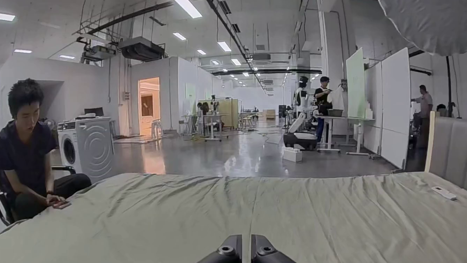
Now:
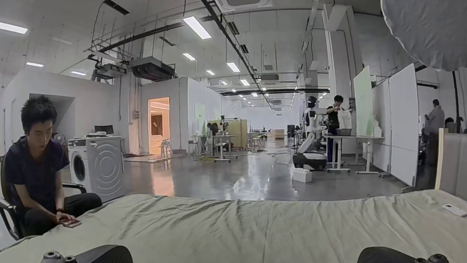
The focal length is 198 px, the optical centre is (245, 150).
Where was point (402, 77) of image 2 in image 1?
[394, 61]
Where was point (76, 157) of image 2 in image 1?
[66, 140]
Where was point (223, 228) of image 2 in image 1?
[211, 204]
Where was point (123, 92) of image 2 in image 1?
[112, 73]
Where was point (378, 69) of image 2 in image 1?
[372, 52]
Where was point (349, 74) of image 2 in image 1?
[341, 56]
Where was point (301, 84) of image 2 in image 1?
[293, 65]
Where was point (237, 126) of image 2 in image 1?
[228, 106]
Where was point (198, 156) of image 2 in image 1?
[189, 136]
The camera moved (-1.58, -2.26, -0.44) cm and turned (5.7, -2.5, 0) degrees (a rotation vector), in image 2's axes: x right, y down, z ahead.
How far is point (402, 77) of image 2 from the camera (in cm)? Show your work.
In image 1: (394, 61)
Lens distortion: too large to triangulate
Depth by eye ≈ 230.8 cm
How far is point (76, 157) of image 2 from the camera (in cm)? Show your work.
In image 1: (66, 140)
Lens distortion: too large to triangulate
Depth by eye ≈ 194.9 cm
